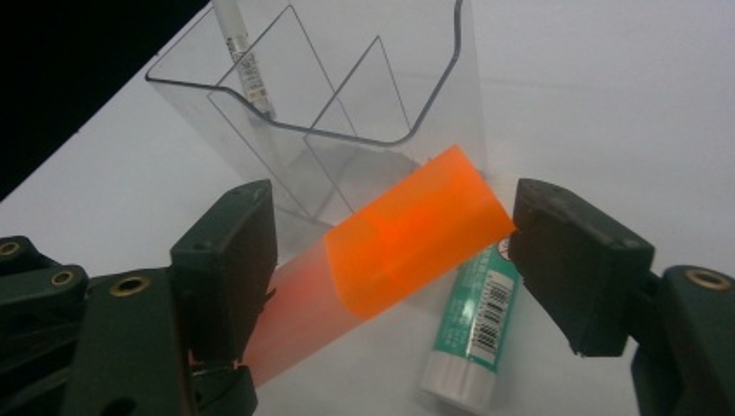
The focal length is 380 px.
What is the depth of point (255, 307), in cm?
8.7
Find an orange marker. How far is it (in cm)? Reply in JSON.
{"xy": [437, 219], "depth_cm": 7.6}
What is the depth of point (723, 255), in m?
0.144
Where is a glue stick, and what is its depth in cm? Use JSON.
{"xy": [460, 370], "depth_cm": 12.9}
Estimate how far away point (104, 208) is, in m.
0.298
